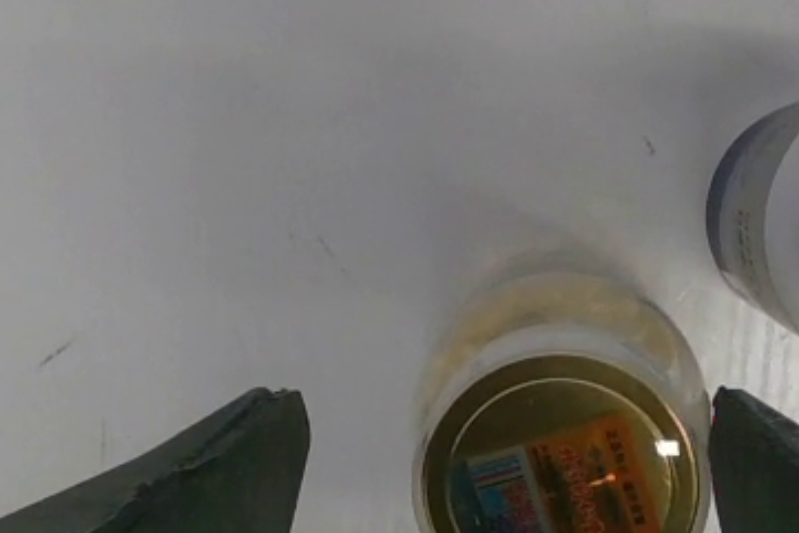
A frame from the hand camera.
> Say how far the tool tip is from the small gold-capped amber vial at (x=561, y=474). Give it in m. A rough figure will do. Return JSON.
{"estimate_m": 0.04}
